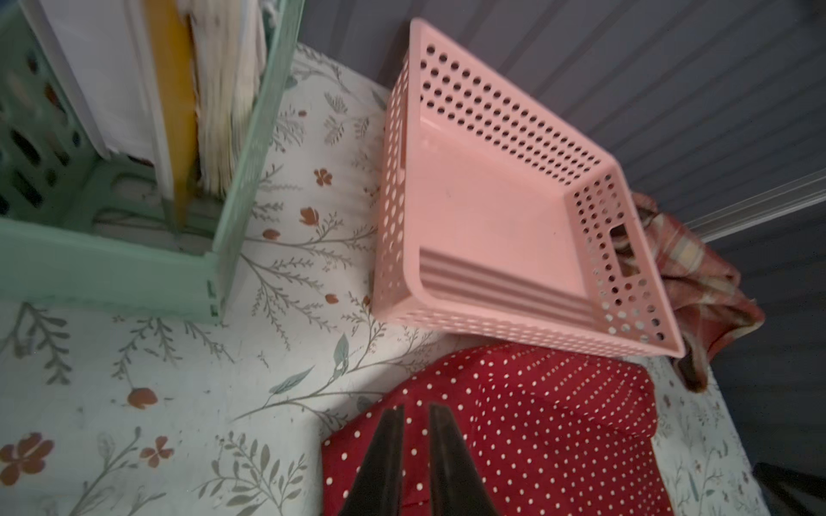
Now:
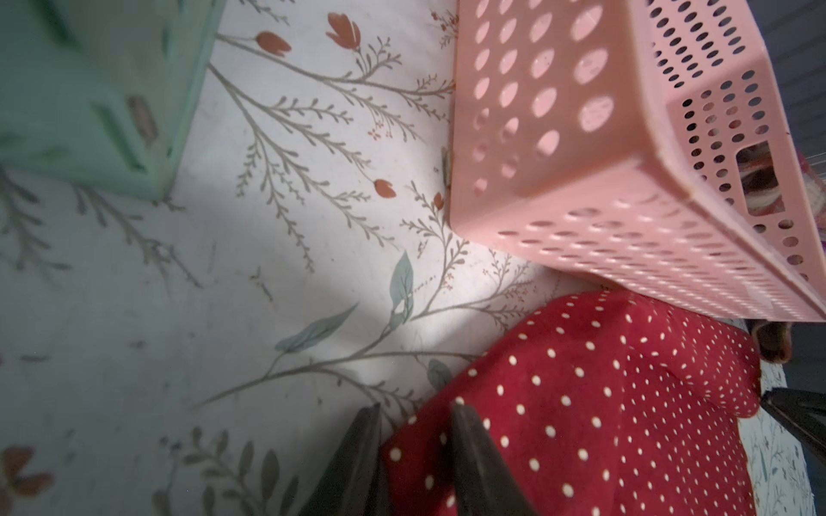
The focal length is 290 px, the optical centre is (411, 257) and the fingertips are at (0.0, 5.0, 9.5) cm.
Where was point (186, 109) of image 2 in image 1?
[230, 278]
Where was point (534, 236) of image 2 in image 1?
[416, 319]
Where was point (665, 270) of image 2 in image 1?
[511, 330]
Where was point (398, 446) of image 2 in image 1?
[330, 439]
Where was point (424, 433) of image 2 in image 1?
[345, 433]
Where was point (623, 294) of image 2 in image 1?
[495, 346]
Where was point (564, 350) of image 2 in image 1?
[437, 384]
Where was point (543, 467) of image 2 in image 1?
[418, 453]
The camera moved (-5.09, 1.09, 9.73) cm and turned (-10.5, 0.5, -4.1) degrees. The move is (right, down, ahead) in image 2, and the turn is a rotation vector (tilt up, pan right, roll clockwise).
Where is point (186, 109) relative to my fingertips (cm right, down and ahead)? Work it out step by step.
Match in image 1: (230, 278)
Lens distortion: small, but non-square pixels can throw off triangulation
Depth by eye ≈ 7.8 cm
Right of the camera ≈ -6.1 cm
Down from the camera ≈ -3.8 cm
Offset = (right, down, depth) − fingertips = (-6.1, -3.8, 7.8) − (0.0, 5.0, 9.5) = (-6.1, -8.8, -1.7) cm
Would the fingertips close on that exact spot? no
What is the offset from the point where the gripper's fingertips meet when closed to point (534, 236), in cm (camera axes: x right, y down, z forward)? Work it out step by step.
Match in image 1: (416, 319)
Lens distortion: small
With the camera's turn undone = (416, 319) rotated by (10.5, -0.5, 4.1) degrees = (411, 265)
Disparity in x = 411 − 534 = -123 px
Pixels from centre = 411 − 411 = 0 px
Depth = (focal length × move right − pixels from centre × move ahead) ÷ disparity = (290 × (-5.09) − 0 × 9.73) ÷ (-123) = (-1476.1 − 0) ÷ (-123) = -1476.1 ÷ (-123) = 12.0 cm
Right of the camera = (x − centre x) × depth ÷ focal length = (534 − 411) × 12.0 ÷ 290 = 5.1 cm
Down from the camera = (y − centre y) × depth ÷ focal length = (236 − 257) × 12.0 ÷ 290 = -0.9 cm
Offset = (right, down, depth) − fingertips = (5.1, -0.9, 12.0) − (0.0, 5.0, 9.5) = (5.1, -5.9, 2.5) cm
Would the fingertips close on that exact spot? no
